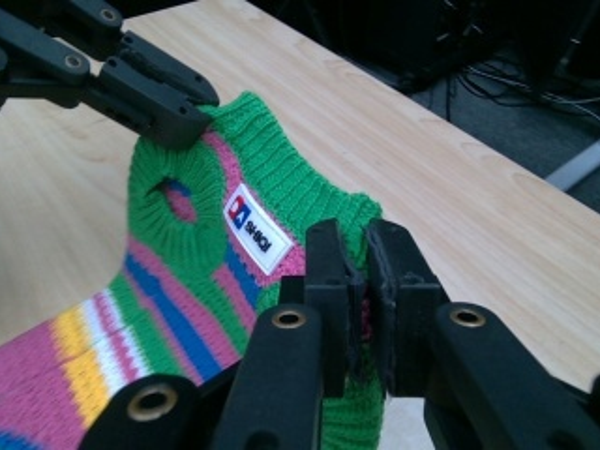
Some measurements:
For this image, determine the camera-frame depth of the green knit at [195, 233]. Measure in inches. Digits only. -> 7.2
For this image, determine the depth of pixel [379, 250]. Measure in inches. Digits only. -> 3.6
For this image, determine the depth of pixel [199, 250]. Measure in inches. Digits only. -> 7.2
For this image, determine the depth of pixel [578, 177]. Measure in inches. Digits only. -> 43.8
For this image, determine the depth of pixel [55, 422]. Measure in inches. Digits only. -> 7.1
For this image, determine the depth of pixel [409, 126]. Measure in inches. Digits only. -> 13.1
